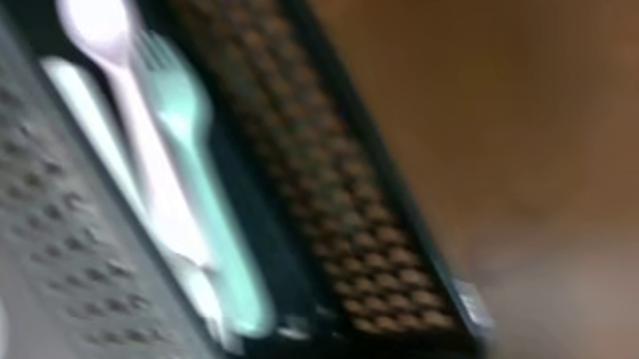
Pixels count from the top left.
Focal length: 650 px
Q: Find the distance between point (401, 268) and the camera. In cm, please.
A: 31.7
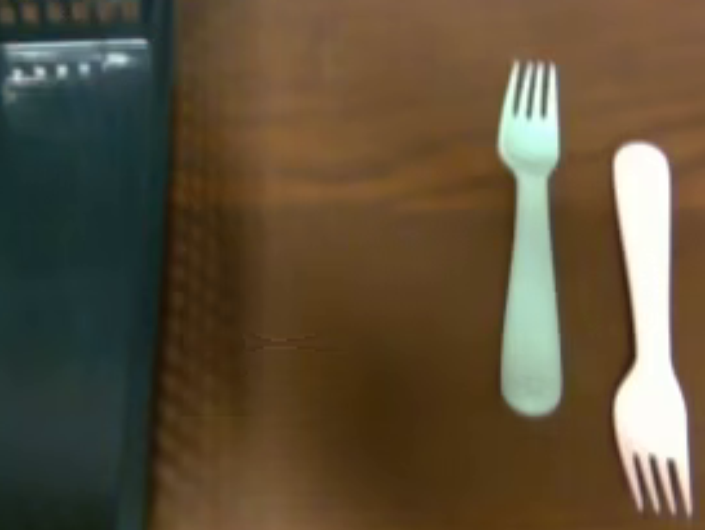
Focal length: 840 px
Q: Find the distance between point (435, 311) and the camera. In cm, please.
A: 35.4
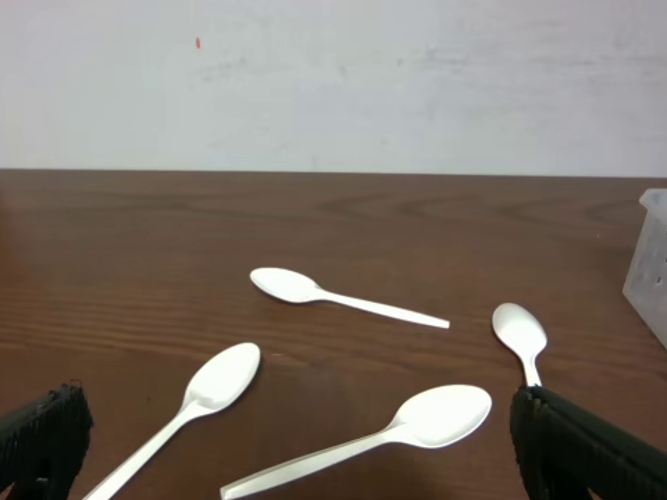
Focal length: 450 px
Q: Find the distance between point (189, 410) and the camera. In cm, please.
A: 27.9
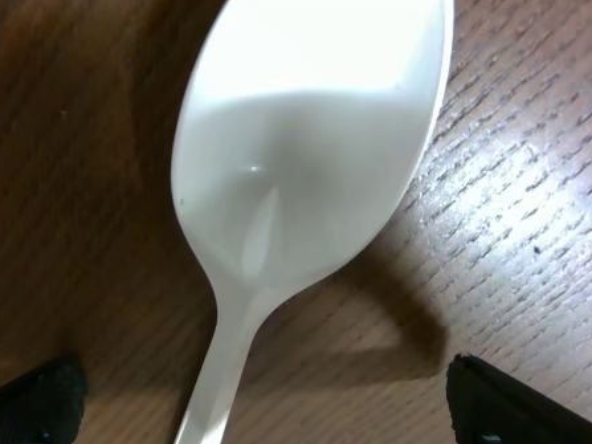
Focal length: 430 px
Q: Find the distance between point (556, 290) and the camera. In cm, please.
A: 9.8
